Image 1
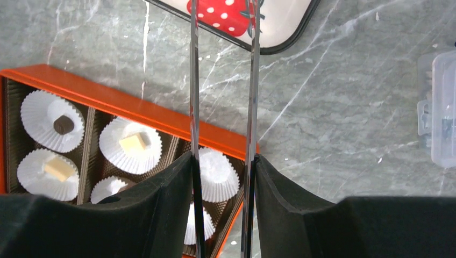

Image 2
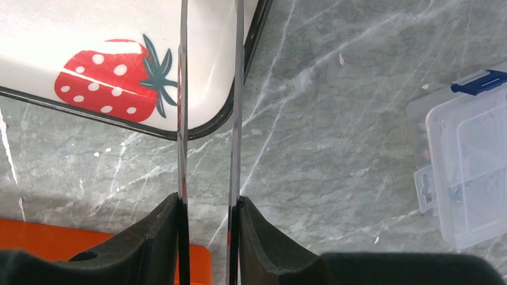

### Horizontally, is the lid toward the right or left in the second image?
Right

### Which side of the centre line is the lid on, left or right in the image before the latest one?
Right

